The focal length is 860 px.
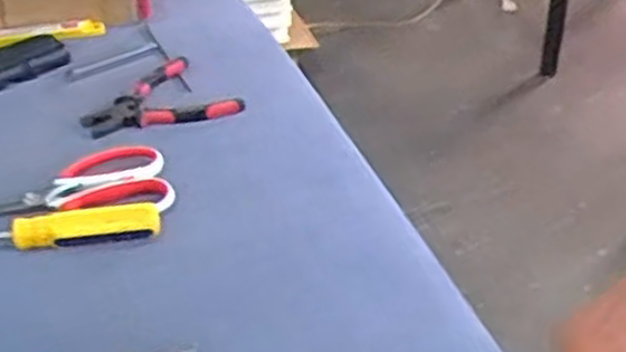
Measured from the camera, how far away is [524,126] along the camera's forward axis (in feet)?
7.549

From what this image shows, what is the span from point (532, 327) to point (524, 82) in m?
1.038

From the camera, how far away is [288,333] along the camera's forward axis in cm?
62.1

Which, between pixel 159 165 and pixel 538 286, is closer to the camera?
pixel 159 165

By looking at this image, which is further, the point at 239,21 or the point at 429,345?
the point at 239,21

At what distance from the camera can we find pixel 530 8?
9.371 ft

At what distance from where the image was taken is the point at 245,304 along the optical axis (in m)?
0.641

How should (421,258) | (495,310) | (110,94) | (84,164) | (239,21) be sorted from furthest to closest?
1. (495,310)
2. (239,21)
3. (110,94)
4. (84,164)
5. (421,258)

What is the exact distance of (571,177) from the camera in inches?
82.36

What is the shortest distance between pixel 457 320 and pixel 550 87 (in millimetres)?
1982

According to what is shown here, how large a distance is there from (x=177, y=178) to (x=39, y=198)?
0.120 meters

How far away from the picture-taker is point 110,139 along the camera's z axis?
2.673 feet

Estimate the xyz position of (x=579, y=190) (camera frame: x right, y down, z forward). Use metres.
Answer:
(0.624, 0.034, 2.048)

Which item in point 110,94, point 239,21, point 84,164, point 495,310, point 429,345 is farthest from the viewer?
point 495,310

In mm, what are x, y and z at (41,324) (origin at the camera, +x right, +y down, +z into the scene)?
(-201, 110, 638)

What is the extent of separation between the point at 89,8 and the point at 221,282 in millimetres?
558

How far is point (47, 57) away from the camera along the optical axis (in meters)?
0.929

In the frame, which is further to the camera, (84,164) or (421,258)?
(84,164)

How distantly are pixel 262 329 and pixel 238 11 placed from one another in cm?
57.7

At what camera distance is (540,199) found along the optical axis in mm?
2019

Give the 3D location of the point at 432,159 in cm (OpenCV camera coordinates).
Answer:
(29.5, -4.2, 215.4)

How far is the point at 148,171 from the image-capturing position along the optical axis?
0.766 m

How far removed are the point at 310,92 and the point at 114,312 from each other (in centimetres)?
35.3
